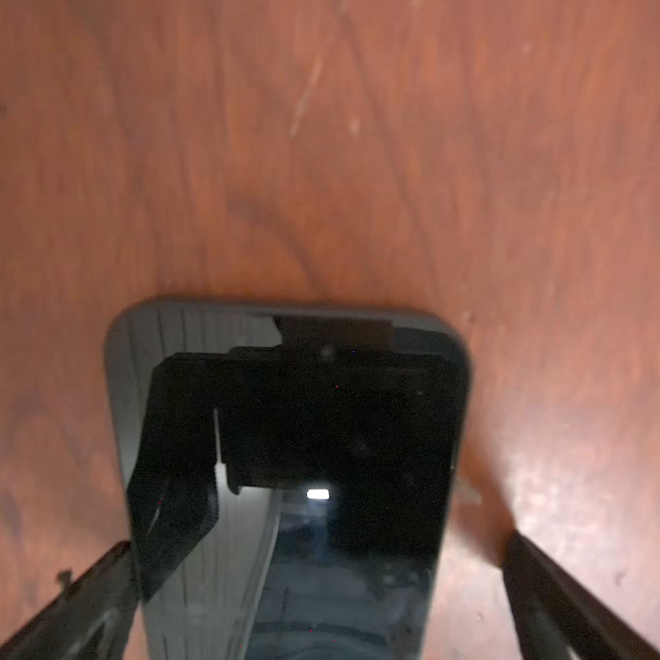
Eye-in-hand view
In this image, is the black phone at [289, 399] less than 0.084 m from the tips of the fingers?
A. No
B. Yes
=> B
